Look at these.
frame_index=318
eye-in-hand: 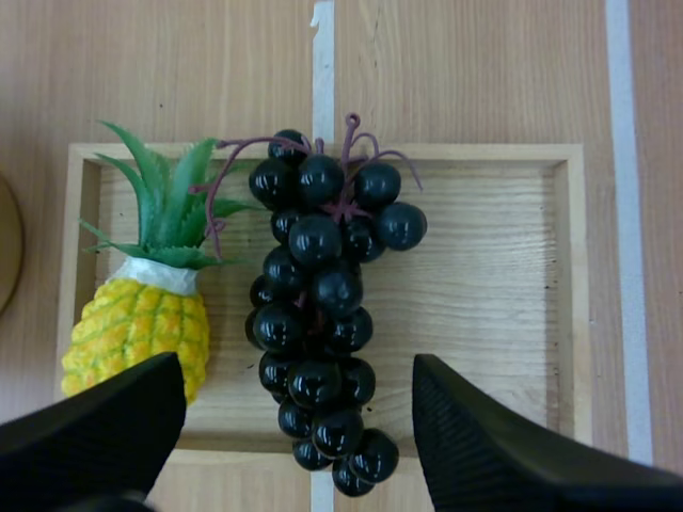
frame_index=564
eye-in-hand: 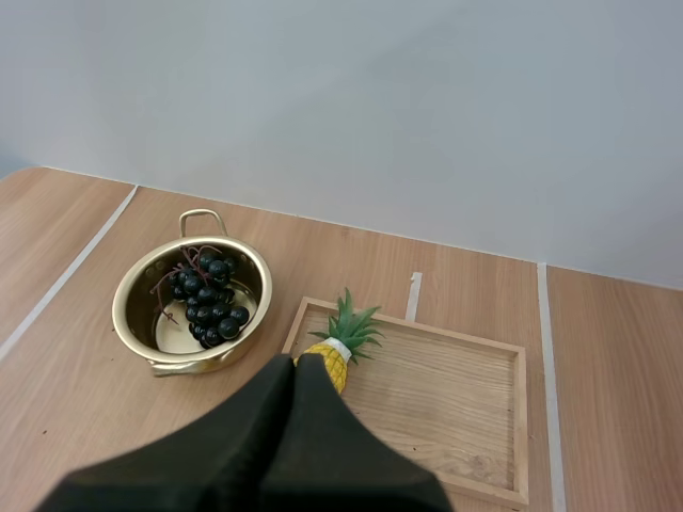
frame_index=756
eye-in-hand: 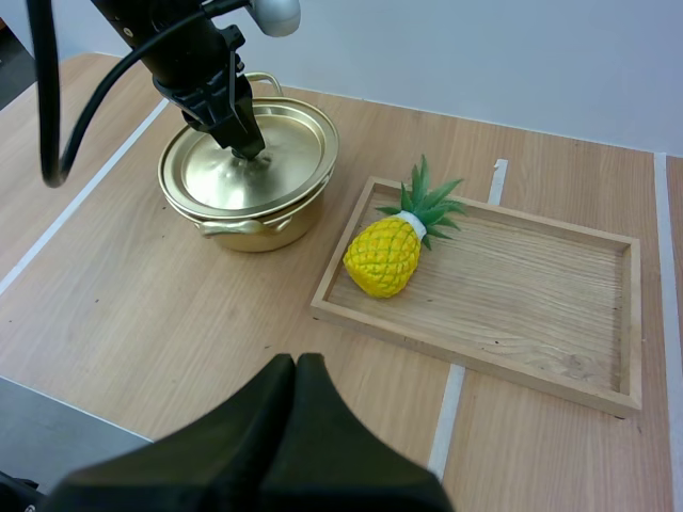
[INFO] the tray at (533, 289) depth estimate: 0.369 metres.
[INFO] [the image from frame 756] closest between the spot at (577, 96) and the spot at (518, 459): The spot at (518, 459).
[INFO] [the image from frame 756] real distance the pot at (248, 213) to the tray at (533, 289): 0.257 metres.
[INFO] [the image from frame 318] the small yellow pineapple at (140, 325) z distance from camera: 0.165 metres.
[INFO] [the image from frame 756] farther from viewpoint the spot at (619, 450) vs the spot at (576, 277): The spot at (576, 277).
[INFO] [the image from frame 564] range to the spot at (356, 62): 0.413 metres.
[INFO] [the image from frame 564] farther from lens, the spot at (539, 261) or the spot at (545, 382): The spot at (539, 261).
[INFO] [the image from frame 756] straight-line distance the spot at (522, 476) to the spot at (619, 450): 0.076 metres.
